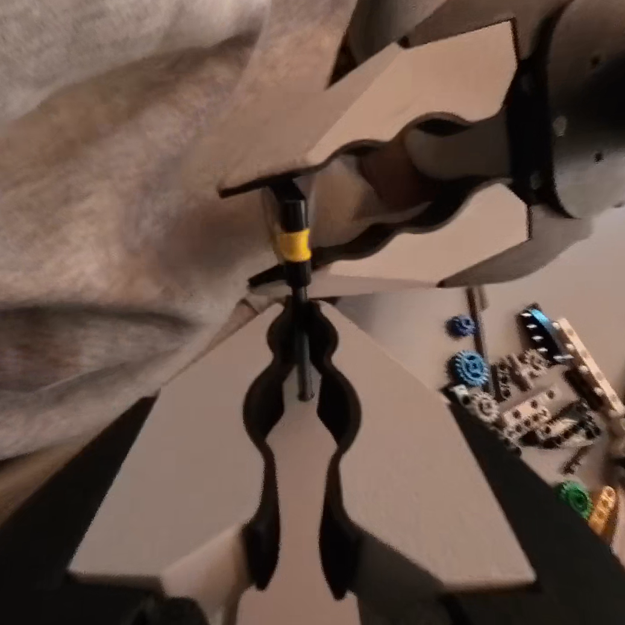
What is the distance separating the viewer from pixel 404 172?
21.5 cm

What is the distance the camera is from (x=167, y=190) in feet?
0.55

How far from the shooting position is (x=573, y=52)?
0.17m

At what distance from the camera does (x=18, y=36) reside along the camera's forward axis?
0.10 m

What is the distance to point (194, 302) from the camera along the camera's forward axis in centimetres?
17.9

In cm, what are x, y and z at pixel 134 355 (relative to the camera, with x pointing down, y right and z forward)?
(1.7, -6.7, 18.1)

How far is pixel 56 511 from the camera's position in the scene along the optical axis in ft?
0.23

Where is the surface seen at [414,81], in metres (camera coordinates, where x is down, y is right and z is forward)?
(-0.067, 0.029, 0.148)

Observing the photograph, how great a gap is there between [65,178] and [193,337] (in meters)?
0.08

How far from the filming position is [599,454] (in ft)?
0.95

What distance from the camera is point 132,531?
0.219 feet

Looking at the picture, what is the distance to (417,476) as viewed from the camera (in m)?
0.08

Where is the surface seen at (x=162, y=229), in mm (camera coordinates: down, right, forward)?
(-27, -52, 168)
